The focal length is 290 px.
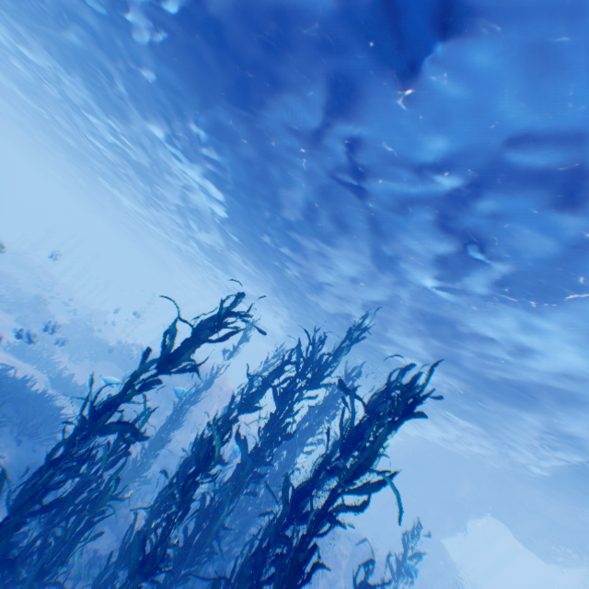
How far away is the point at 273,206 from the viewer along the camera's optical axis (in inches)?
520

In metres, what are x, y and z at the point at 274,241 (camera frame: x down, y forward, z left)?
(-2.89, 16.06, 1.08)

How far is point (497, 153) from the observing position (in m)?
6.07

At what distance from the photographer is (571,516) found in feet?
71.2

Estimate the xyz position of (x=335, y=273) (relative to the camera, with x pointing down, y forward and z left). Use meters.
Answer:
(-1.03, 14.66, -2.04)

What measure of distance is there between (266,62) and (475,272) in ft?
27.5

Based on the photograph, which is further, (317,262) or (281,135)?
(317,262)

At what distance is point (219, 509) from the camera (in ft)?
19.3

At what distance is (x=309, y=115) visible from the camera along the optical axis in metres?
8.18

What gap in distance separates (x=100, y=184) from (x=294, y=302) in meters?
26.0

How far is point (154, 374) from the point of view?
503cm

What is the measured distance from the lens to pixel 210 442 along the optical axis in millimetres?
4879

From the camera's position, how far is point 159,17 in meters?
8.73

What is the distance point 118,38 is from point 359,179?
33.7ft

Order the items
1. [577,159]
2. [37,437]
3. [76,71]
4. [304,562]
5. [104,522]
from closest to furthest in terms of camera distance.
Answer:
[304,562] → [577,159] → [104,522] → [37,437] → [76,71]

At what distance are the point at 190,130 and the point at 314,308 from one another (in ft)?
42.3

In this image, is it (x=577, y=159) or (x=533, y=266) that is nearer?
(x=577, y=159)

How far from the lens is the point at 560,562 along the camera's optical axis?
24.2 metres

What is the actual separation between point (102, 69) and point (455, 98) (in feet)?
49.1

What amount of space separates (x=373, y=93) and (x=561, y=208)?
15.5 ft

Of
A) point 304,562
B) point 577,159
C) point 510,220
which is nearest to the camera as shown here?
point 304,562

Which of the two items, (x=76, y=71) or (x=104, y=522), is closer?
(x=104, y=522)

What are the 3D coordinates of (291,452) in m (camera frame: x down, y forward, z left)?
(5.12, 9.55, 0.10)
